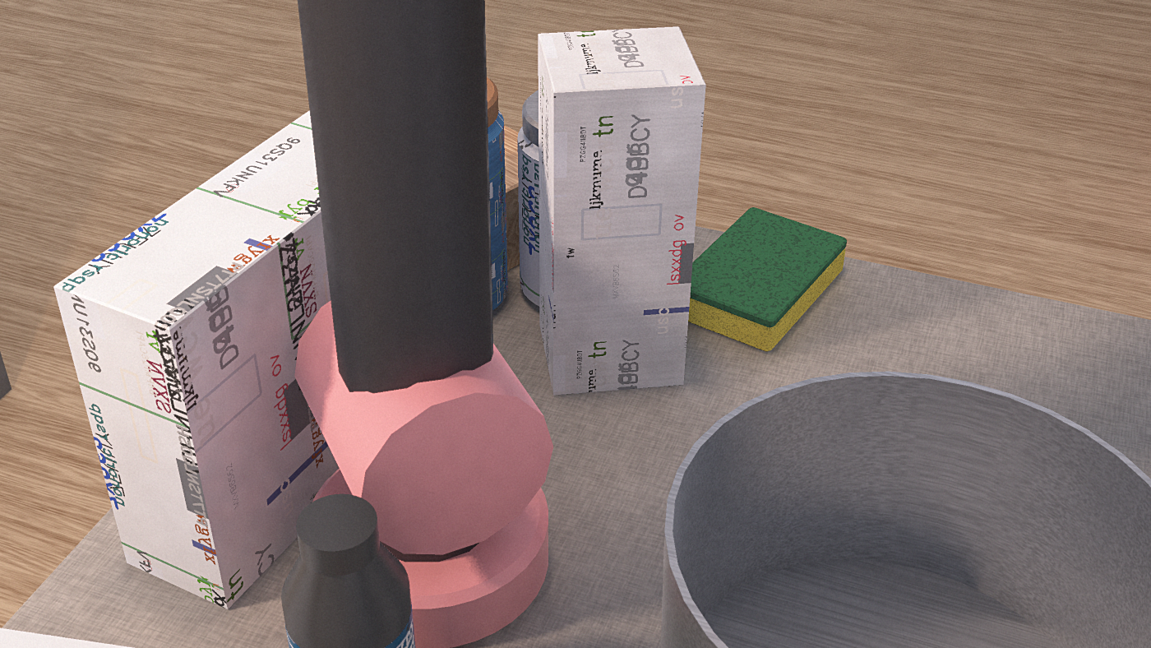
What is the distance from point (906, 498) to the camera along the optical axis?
635 millimetres

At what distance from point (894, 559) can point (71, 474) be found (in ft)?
5.240

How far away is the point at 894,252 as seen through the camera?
8.109ft

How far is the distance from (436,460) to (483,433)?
22mm

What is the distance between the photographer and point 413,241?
20.18 inches

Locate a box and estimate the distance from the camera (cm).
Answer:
(617, 205), 69.3 cm

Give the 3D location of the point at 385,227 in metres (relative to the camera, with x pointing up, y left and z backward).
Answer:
(0.036, 0.070, -0.508)

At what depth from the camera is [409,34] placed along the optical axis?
0.464 meters

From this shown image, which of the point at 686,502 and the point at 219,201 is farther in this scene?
the point at 219,201

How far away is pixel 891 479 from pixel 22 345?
6.250ft

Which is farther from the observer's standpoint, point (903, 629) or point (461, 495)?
point (903, 629)

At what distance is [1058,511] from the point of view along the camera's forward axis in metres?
0.593

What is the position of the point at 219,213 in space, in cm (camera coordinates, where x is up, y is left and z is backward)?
(4.9, 15.6, -60.5)

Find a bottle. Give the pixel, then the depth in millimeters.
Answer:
[345,581], 513 millimeters

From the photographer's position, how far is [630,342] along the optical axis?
0.747 m

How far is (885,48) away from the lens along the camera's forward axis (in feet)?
10.288

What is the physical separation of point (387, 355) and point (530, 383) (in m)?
0.231

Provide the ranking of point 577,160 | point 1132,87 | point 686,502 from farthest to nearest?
1. point 1132,87
2. point 577,160
3. point 686,502

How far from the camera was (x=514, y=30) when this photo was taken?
319.5 centimetres
